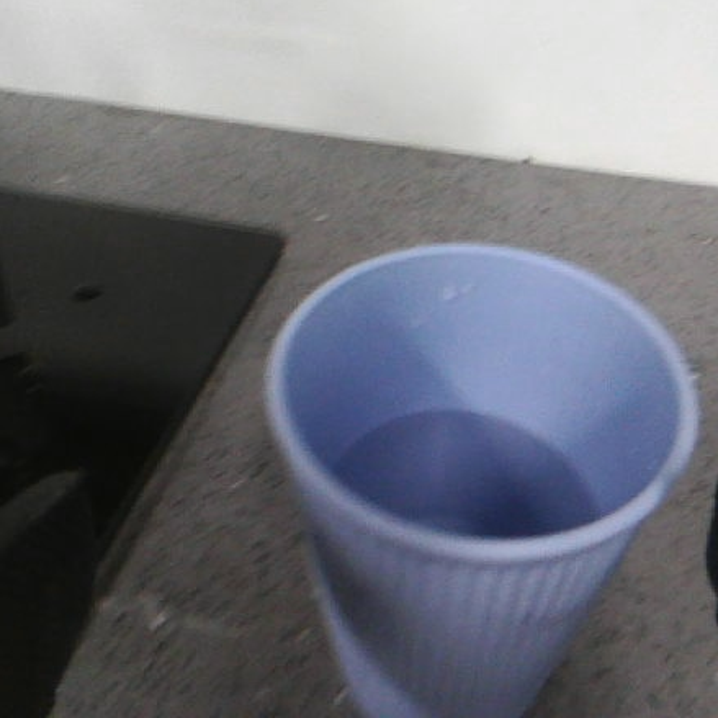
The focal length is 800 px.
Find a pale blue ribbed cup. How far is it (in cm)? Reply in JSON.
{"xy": [465, 553], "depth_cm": 13.3}
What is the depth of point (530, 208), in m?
0.403
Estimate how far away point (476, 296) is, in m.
0.202
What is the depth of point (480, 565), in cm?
13.5
